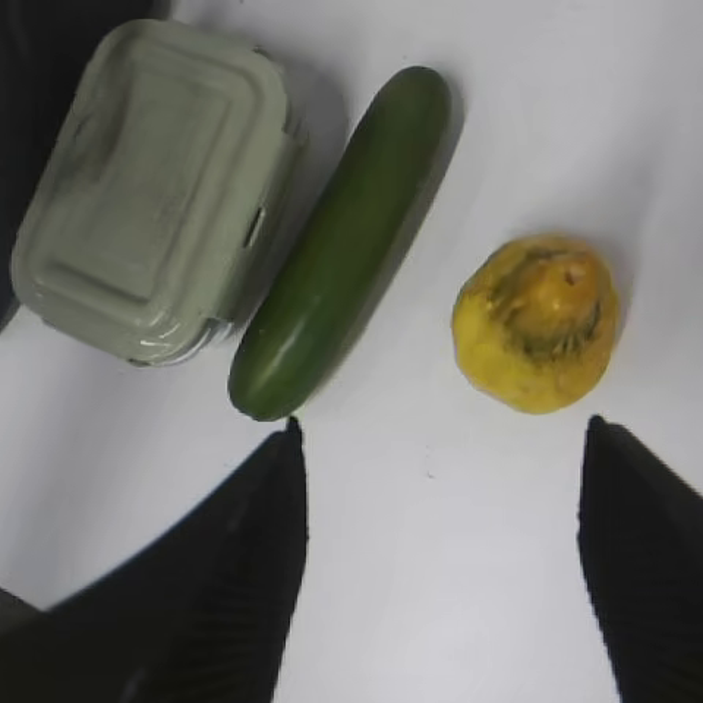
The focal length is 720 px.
I need the approach-axis distance from the fingertips to the cucumber seen at (x=341, y=242). Reply in plain English. Close to 20.3 cm.
The gripper must shift which way to line up with the cucumber seen at (x=341, y=242), left or right? Reply in plain English. Pretty sure it's left.
Quick check: fingertips to the pear seen at (x=536, y=322), along the approach axis, how far? Reply in plain English. Still 13.7 cm.
Relative to the TCP, is the pear seen at (x=536, y=322) off to the right? Yep.
